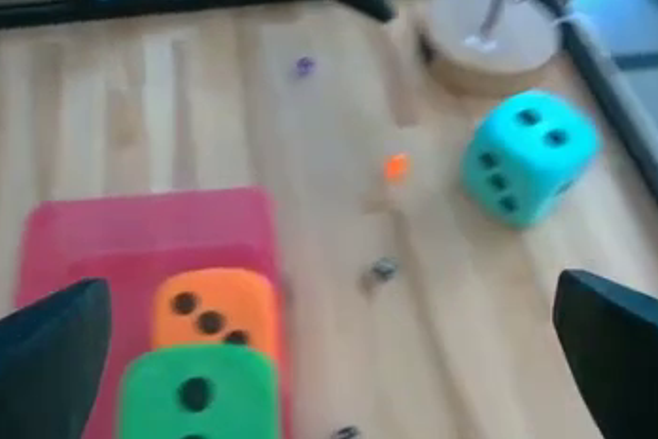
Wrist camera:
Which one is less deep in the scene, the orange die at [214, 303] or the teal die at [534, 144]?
Comparing the orange die at [214, 303] and the teal die at [534, 144], the smaller distance from the camera belongs to the orange die.
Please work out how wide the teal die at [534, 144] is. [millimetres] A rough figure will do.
The teal die at [534, 144] has a width of 109 millimetres.
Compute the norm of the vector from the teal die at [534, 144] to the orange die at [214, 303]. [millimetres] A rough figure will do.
Going straight from the teal die at [534, 144] to the orange die at [214, 303] covers 281 millimetres.
